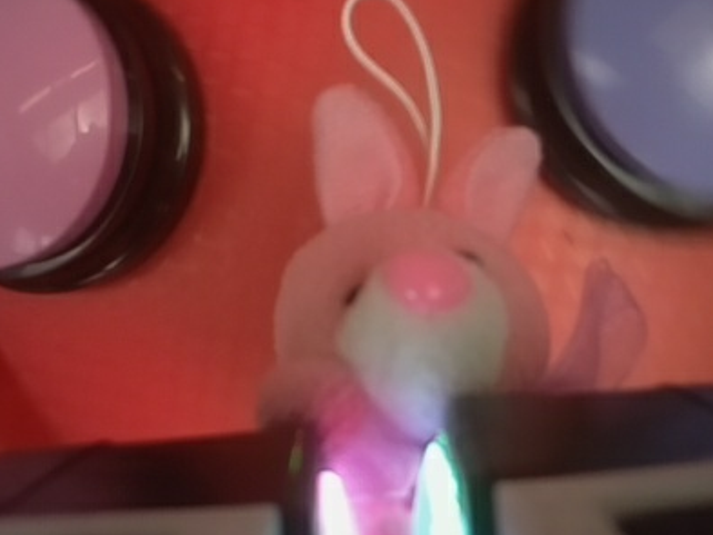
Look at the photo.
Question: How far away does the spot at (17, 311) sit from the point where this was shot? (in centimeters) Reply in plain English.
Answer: The spot at (17, 311) has a depth from the camera of 16.7 centimeters.

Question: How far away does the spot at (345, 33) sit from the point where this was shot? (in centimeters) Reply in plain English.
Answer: The spot at (345, 33) has a depth from the camera of 14.7 centimeters.

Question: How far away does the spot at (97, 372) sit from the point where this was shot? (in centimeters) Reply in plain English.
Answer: The spot at (97, 372) has a depth from the camera of 16.4 centimeters.

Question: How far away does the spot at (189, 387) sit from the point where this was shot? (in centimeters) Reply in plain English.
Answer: The spot at (189, 387) has a depth from the camera of 16.0 centimeters.

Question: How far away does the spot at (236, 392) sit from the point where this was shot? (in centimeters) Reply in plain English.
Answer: The spot at (236, 392) has a depth from the camera of 15.8 centimeters.

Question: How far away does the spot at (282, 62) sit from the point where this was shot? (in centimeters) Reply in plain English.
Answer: The spot at (282, 62) has a depth from the camera of 14.9 centimeters.

